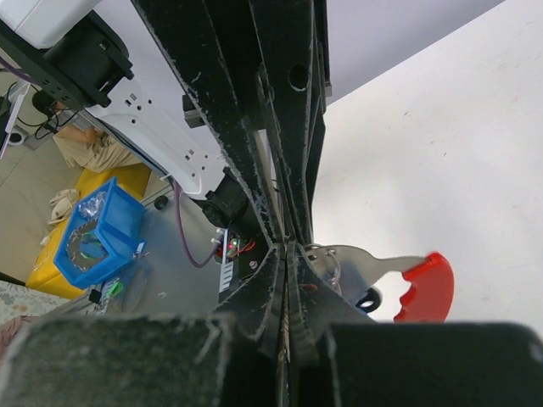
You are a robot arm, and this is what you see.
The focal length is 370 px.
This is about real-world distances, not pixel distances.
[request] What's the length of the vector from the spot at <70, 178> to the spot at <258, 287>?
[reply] 3.376 m
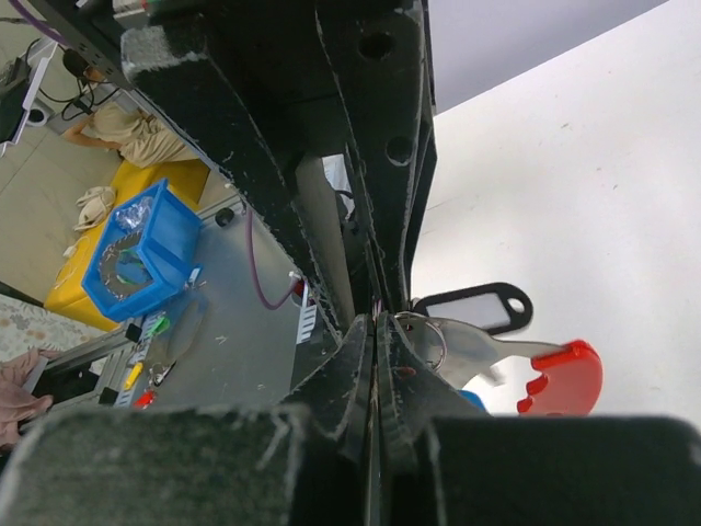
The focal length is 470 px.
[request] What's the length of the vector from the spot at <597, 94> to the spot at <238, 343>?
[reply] 0.597 m
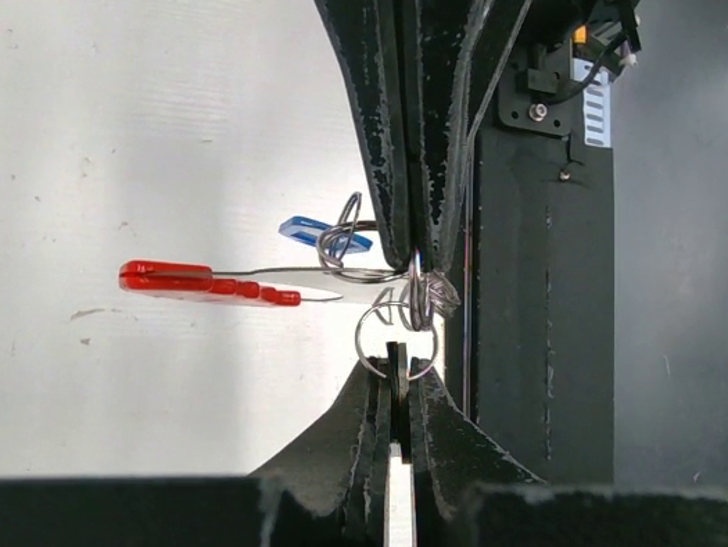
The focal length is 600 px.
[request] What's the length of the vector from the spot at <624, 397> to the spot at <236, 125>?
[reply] 0.368 m
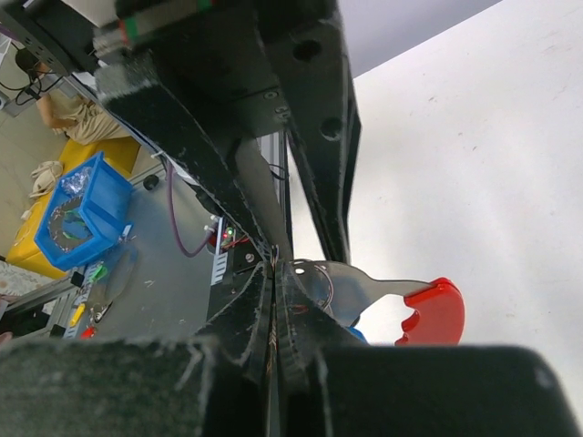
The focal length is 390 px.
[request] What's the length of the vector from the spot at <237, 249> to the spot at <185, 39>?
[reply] 0.528 m
